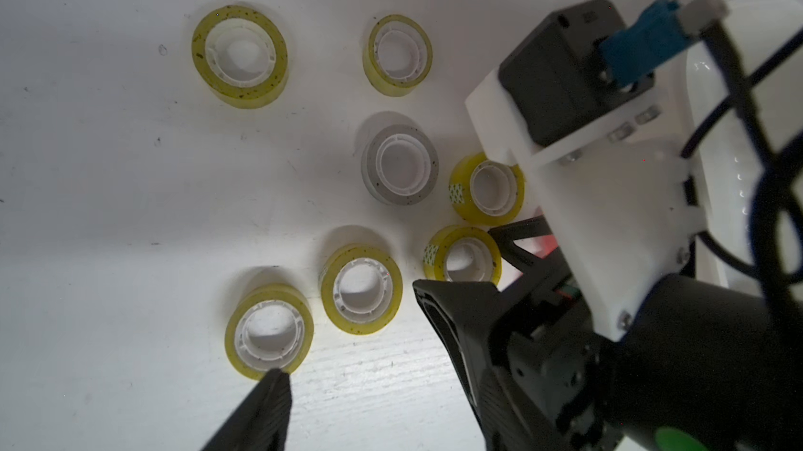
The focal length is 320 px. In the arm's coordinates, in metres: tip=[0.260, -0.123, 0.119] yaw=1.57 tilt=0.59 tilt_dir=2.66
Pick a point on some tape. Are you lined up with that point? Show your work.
Tape: at (238, 43)
Spot straight below the gripper: (341, 302)
Gap right in the picture: about -0.058 m
Gap up in the picture: about 0.141 m
Picture right, in the arm's axes = (cos(yaw), sin(yaw)) = (cos(1.57), sin(1.57)) = (0.001, 1.000)
Picture up, in the arm's axes = (-sin(yaw), cos(yaw)) = (-1.000, 0.001)
Move = gap right * picture right + gap up * picture up = -0.058 * (0.001, 1.000) + 0.141 * (-1.000, 0.001) = (-0.141, -0.058) m
Target = tip + move = (0.260, -0.123) + (-0.141, -0.058) = (0.119, -0.181) m
Length of the move = sqrt((-0.141)^2 + (-0.058)^2) = 0.152 m
Lined up (within 0.02 m)? 0.152 >= 0.02, so no
